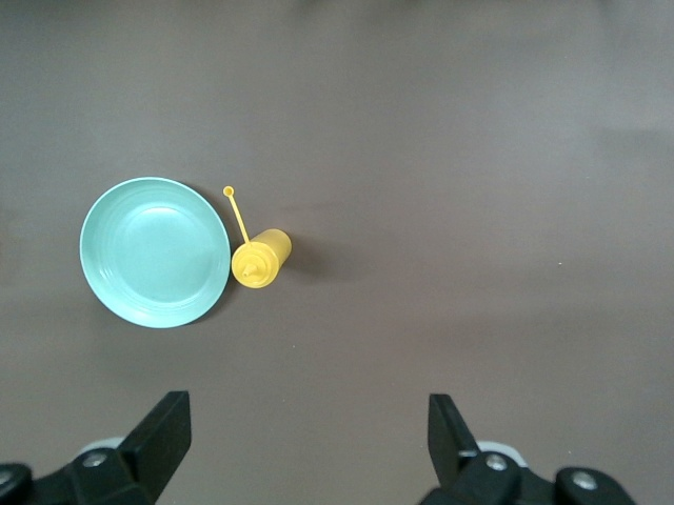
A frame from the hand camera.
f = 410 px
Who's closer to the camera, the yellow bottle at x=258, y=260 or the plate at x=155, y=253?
the yellow bottle
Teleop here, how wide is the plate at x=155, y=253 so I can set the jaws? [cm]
about 19.9 cm
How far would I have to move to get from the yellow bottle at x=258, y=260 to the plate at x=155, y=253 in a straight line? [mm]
about 224 mm
